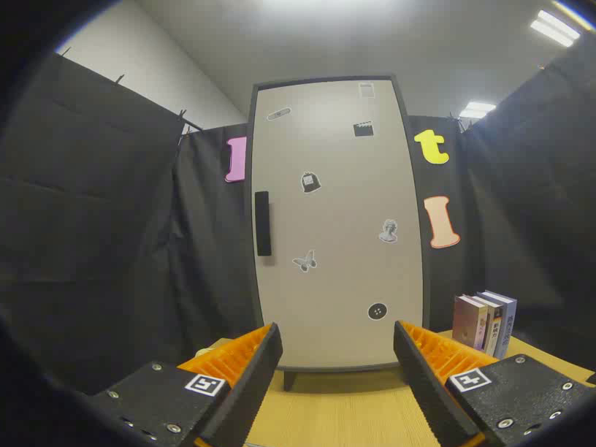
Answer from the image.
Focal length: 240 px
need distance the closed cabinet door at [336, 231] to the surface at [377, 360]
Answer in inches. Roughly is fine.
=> 14 inches.
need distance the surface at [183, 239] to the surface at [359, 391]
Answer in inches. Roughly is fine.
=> 49 inches.
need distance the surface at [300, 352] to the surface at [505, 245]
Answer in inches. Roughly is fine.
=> 37 inches.
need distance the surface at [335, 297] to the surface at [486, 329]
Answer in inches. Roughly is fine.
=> 17 inches.
